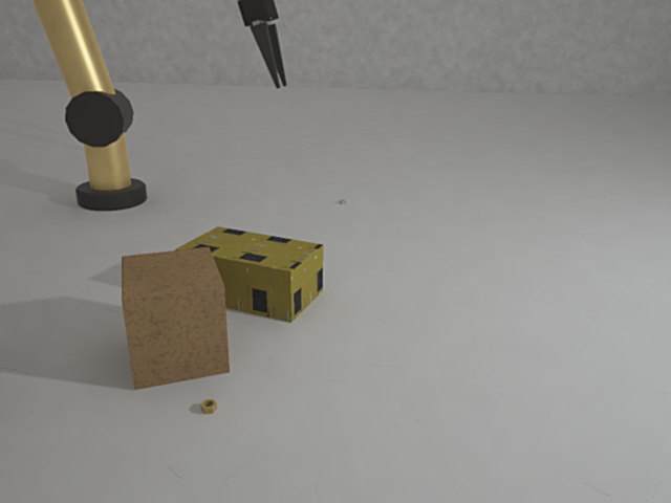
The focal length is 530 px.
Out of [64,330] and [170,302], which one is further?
[64,330]

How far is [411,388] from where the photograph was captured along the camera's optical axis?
0.523 m

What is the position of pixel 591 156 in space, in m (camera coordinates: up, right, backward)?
(0.291, 0.785, -1.615)

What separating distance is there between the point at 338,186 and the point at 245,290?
62.6cm

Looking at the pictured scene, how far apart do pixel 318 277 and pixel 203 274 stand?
199 millimetres

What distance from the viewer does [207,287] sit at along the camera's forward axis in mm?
497

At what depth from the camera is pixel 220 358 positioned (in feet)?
1.737

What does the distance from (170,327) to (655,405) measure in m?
0.470

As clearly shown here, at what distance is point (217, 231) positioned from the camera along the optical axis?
2.388ft

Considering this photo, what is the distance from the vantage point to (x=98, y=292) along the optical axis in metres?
0.697

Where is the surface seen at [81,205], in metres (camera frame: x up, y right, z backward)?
(0.088, -0.492, -1.020)

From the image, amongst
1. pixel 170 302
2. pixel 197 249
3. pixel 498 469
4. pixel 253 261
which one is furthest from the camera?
pixel 253 261

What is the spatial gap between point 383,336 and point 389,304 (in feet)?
0.270

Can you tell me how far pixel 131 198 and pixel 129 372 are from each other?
1.881ft

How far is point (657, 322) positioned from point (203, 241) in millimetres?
585

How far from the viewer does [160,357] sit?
506 mm

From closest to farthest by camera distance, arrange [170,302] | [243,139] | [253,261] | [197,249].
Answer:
[170,302], [197,249], [253,261], [243,139]

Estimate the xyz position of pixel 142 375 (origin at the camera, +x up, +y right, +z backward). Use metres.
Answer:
(-0.119, -0.186, -0.506)

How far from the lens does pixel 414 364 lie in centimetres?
56.2

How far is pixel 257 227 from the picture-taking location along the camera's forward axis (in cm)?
94.7

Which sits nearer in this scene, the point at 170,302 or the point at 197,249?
the point at 170,302

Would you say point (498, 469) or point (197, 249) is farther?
point (197, 249)

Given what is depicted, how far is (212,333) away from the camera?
0.516 meters
